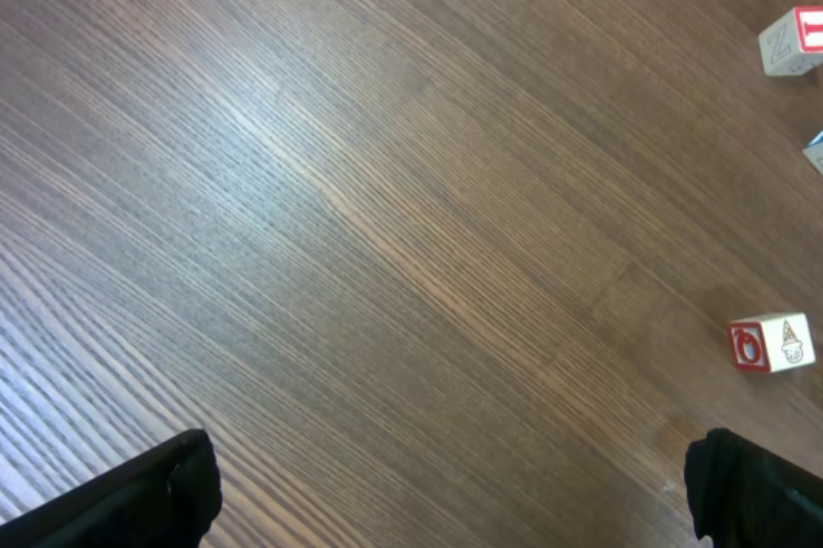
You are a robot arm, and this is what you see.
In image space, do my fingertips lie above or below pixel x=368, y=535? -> above
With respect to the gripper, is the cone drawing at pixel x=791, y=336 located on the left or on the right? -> right
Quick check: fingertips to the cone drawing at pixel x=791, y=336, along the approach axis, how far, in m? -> roughly 0.173 metres
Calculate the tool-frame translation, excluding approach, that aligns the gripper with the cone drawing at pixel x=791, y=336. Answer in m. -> 0.190 metres right, 0.084 metres down
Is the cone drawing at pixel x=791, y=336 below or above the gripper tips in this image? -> above
